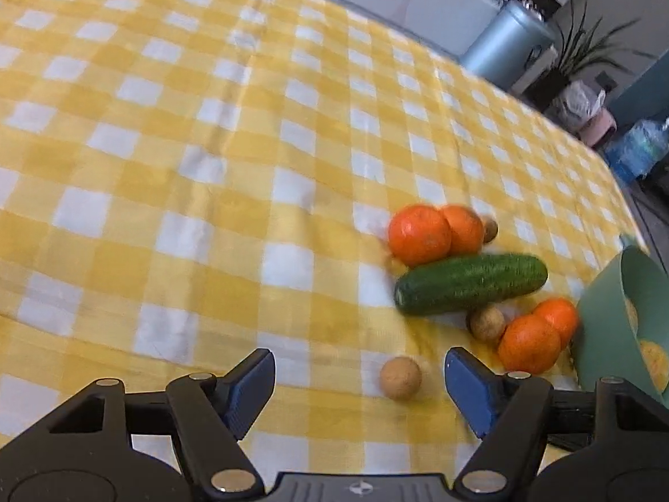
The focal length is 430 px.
Operator: If you were moving the cucumber instead, would you move it left or right, as the camera sees it, to put it dead centre?
Robot: Left.
Operator: Scanning this image left to right, as in English, would you reach the cucumber before or after the centre?
Robot: After.
